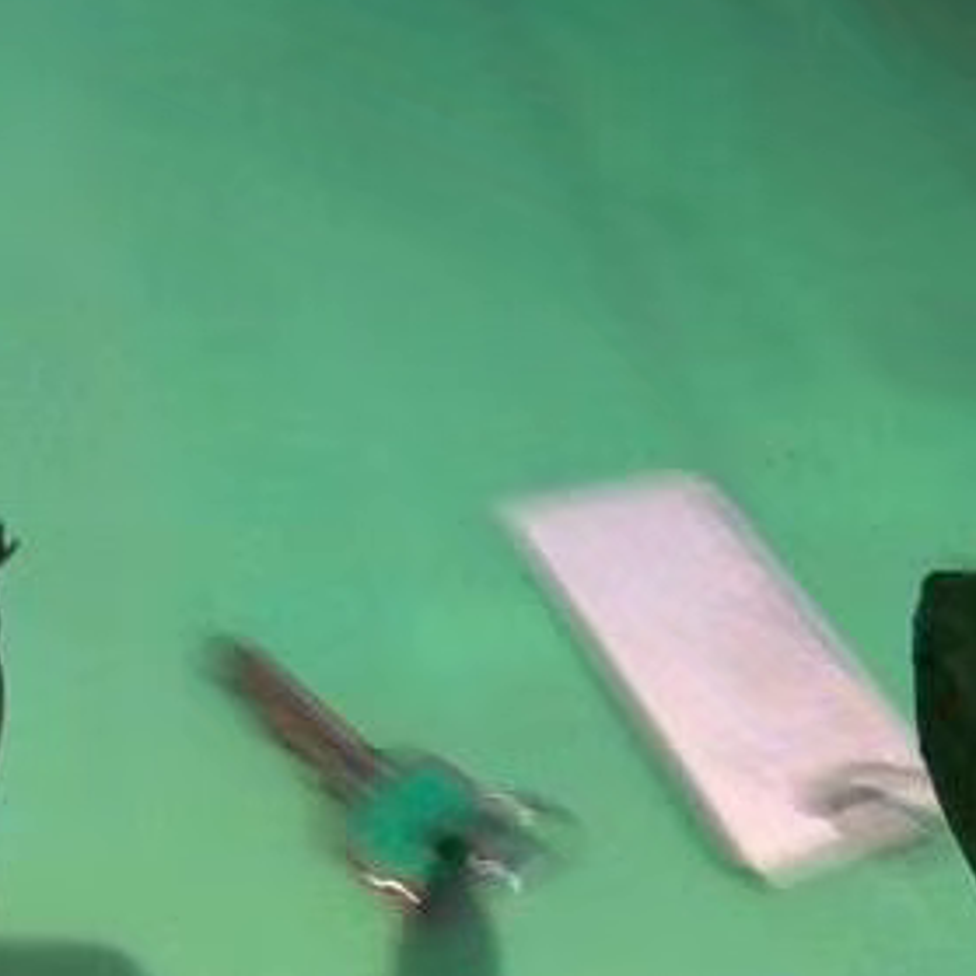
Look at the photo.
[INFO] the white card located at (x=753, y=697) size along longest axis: 8.0 centimeters
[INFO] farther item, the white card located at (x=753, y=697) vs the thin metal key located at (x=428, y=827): The white card
